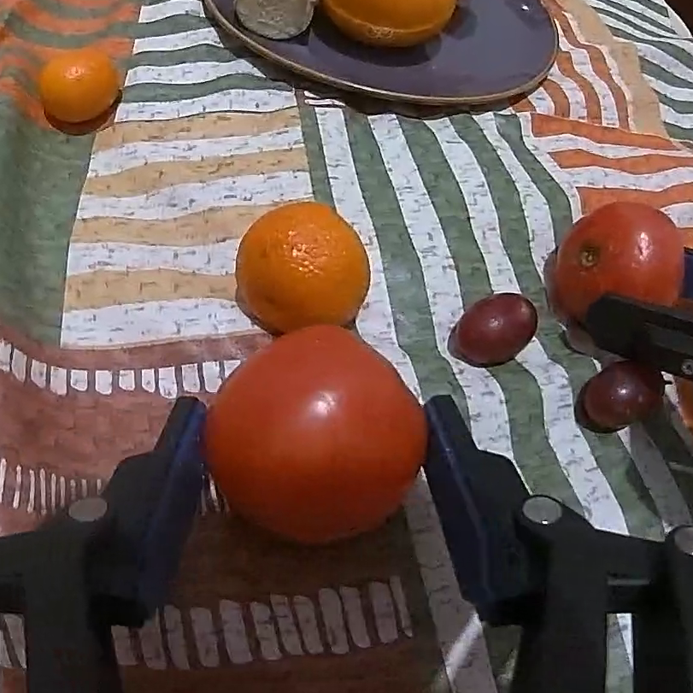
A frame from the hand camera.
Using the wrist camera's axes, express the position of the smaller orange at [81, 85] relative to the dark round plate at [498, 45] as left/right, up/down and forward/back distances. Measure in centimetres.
left 19.0, then down 4.7, then back 6.7
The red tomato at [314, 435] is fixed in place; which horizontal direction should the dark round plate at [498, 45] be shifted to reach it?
left
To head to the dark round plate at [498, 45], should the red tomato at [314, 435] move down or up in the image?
up
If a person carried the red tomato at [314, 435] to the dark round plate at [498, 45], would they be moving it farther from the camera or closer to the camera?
farther
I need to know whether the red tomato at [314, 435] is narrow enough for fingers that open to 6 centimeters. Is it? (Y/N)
Y
